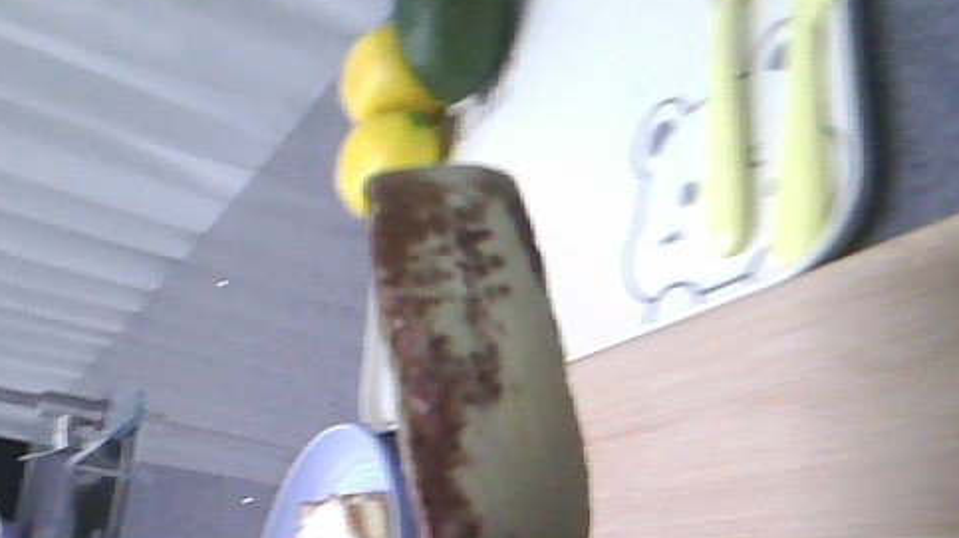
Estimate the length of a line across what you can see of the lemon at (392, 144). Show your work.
Real size ≈ 7.4 cm
Opposite edges: (336, 187), (432, 116)
Apparent size = √((432 − 336)² + (187 − 116)²) = 119 px
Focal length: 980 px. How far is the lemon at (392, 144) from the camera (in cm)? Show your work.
Depth = focal length × real size ÷ apparent size = 980 × 7.4 ÷ 119 = 60.9 cm
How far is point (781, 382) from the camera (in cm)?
30.8
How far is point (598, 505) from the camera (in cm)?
37.4
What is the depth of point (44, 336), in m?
1.588
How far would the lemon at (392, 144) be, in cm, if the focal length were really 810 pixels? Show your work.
Depth = focal length × real size ÷ apparent size = 810 × 7.4 ÷ 119 = 50.4 cm
